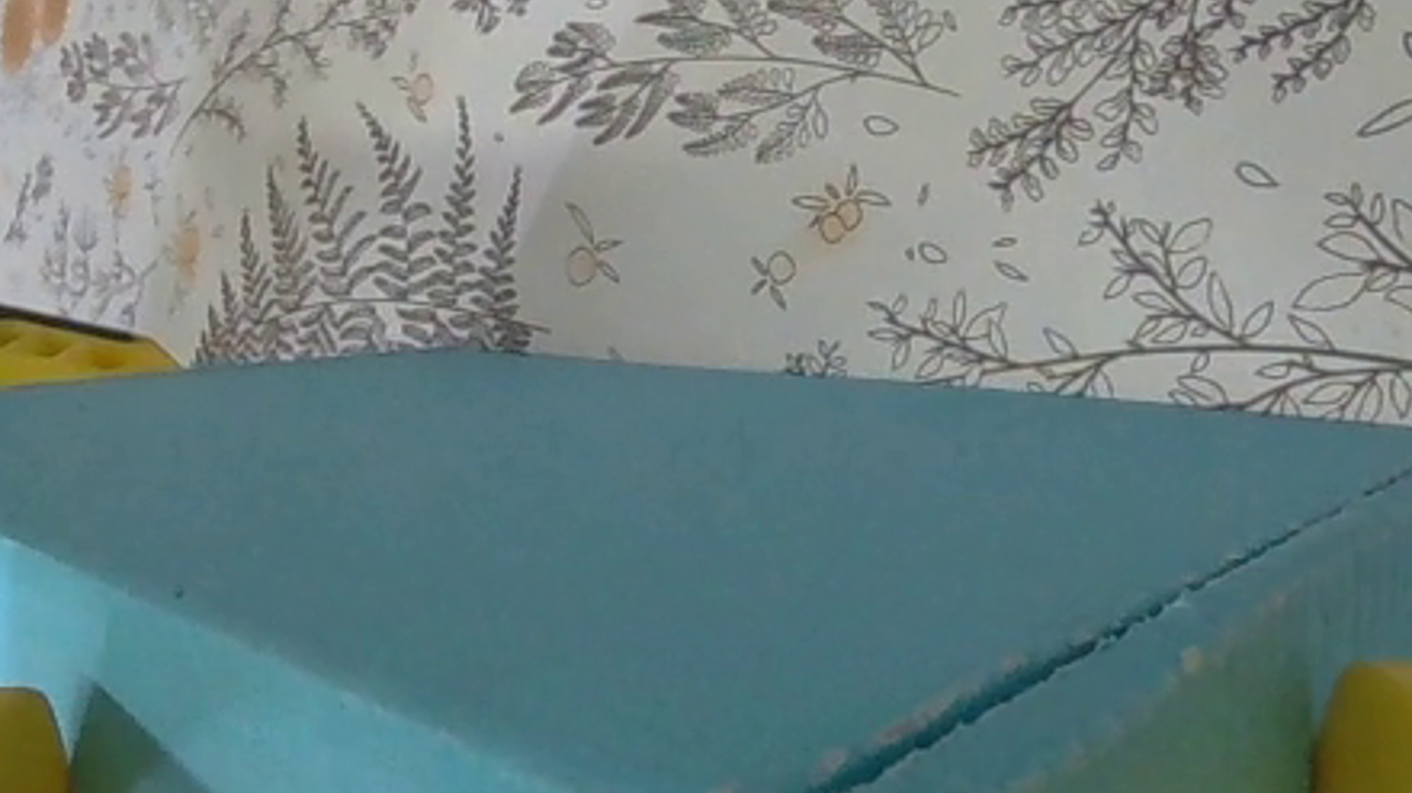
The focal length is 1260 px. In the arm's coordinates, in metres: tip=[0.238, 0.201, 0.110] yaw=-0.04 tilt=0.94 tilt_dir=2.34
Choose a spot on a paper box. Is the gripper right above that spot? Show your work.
Paper box: pixel (502, 695)
Spot straight below the gripper: (695, 740)
Error right in the picture ~ 0.009 m, ignoring height (the point only appears left of the landing spot because of the viewpoint)
Error up in the picture ~ 0.008 m
Picture right, in the arm's axes = (cos(yaw), sin(yaw)) = (cos(-0.04), sin(-0.04)) = (0.999, -0.040)
Picture up, in the arm's axes = (-sin(yaw), cos(yaw)) = (0.040, 0.999)
Move = error right * picture right + error up * picture up = 0.009 * (0.999, -0.040) + 0.008 * (0.040, 0.999) = (0.009, 0.008) m
New position = tip + move = (0.238, 0.201) + (0.009, 0.008) = (0.247, 0.209) m
Distance to move = sqrt(0.009**2 + 0.008**2) = 0.012 m
Lined up (within 0.02 m)? 0.012 < 0.02, so yes
